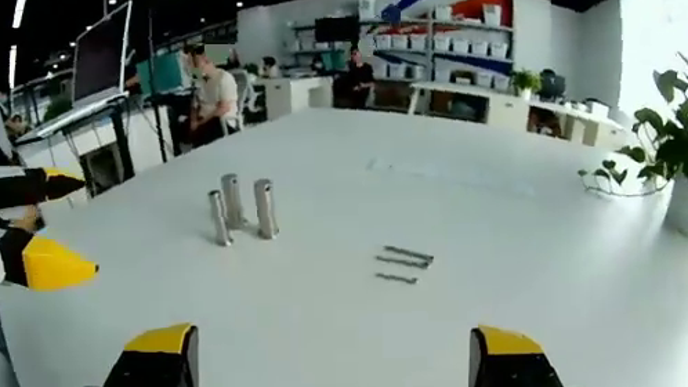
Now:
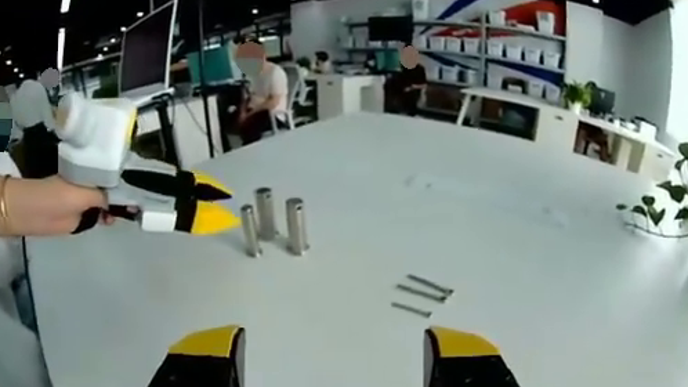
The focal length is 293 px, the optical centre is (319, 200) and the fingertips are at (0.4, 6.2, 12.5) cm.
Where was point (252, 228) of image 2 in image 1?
[220, 215]
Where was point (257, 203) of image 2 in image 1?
[224, 190]
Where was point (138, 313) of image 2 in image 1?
[102, 308]
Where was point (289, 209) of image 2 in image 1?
[257, 192]
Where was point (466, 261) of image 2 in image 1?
[439, 232]
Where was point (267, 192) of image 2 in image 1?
[233, 178]
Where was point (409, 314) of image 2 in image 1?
[392, 283]
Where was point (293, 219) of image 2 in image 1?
[262, 201]
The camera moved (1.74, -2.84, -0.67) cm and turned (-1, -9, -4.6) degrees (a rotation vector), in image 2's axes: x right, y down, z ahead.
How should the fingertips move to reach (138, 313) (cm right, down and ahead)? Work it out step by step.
Match in image 1: (102, 308)
Lens distortion: too large to triangulate
Depth by eye ≈ 24.4 cm
Right of the camera ≈ -18.6 cm
Down from the camera ≈ 11.6 cm
From the fingertips = (right, down, depth) - fingertips = (-18.6, 11.6, 24.4) - (0.4, 6.2, 12.5) = (-19.0, 5.4, 11.9) cm
Would the fingertips close on that exact spot? no
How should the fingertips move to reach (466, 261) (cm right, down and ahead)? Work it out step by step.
Match in image 1: (439, 232)
Lens distortion: too large to triangulate
Depth by eye ≈ 30.8 cm
Right of the camera ≈ 17.3 cm
Down from the camera ≈ 7.2 cm
From the fingertips = (right, down, depth) - fingertips = (17.3, 7.2, 30.8) - (0.4, 6.2, 12.5) = (16.9, 1.0, 18.3) cm
Would the fingertips close on that exact spot? no
